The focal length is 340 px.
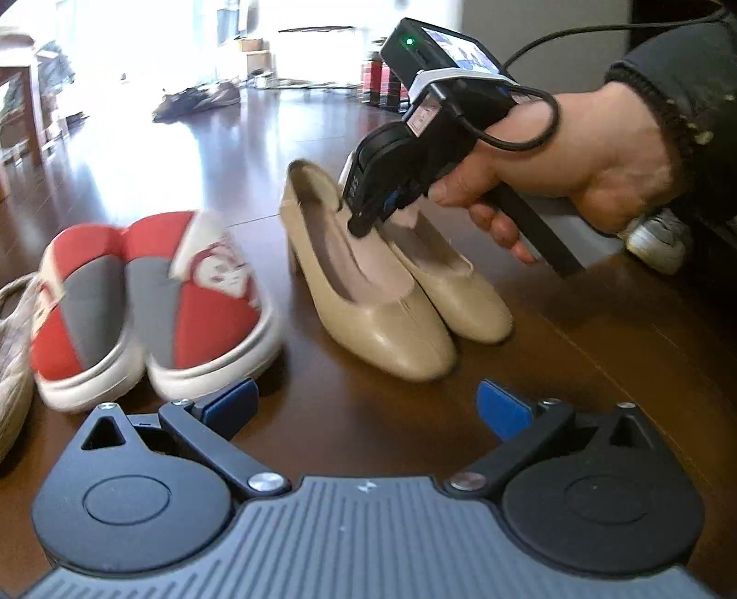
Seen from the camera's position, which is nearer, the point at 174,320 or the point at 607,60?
the point at 174,320

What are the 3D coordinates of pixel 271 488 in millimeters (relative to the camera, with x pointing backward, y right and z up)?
(-59, -19, -36)

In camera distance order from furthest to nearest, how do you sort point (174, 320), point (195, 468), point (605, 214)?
point (174, 320) > point (605, 214) > point (195, 468)

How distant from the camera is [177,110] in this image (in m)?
1.506

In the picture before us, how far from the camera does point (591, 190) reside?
0.138 meters

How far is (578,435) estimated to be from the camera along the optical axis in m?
0.083

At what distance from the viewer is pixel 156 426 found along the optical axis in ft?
0.272

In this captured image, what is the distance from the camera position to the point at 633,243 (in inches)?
16.34

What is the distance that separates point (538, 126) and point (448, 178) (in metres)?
0.066

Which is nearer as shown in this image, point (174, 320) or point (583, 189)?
point (583, 189)

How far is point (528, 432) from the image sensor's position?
0.079 metres

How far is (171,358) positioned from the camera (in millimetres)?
203

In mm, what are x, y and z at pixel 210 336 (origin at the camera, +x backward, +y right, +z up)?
(-213, -106, -19)

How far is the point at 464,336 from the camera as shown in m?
0.265

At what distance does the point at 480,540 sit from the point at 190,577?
0.046 m

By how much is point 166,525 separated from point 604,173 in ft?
0.655

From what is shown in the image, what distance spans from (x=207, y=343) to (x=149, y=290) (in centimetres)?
6.7

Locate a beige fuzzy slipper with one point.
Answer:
(11,349)
